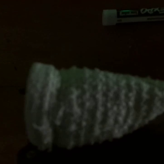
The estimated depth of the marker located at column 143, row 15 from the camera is 18.8cm.
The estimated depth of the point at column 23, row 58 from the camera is 22.5cm.
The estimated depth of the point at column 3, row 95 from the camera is 23.4cm.
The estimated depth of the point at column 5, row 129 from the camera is 24.1cm.
